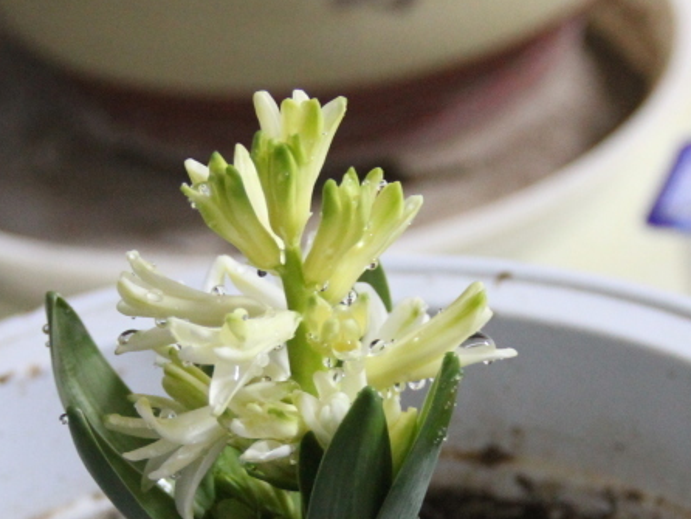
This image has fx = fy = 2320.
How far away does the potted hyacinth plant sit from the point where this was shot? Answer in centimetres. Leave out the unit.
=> 42.6
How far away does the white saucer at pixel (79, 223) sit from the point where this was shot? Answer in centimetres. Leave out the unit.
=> 77.8
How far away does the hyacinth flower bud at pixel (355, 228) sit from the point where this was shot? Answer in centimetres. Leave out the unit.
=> 39.2
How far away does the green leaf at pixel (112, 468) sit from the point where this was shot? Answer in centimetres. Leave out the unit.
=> 41.1
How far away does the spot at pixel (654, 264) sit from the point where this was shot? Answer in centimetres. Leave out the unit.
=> 74.4
